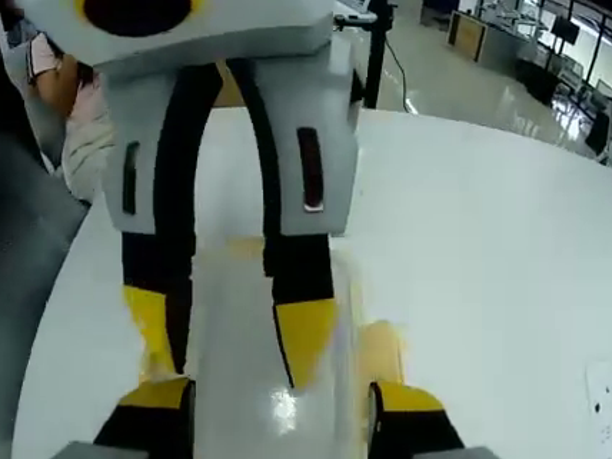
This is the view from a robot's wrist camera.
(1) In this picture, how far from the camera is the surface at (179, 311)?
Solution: 11.7 centimetres
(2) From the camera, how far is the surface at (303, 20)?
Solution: 6.3 centimetres
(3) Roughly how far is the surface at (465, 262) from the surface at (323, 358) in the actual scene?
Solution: 17.9 centimetres
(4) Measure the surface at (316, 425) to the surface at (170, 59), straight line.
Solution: 22.6 centimetres
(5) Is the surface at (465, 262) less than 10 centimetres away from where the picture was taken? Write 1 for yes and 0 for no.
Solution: 0
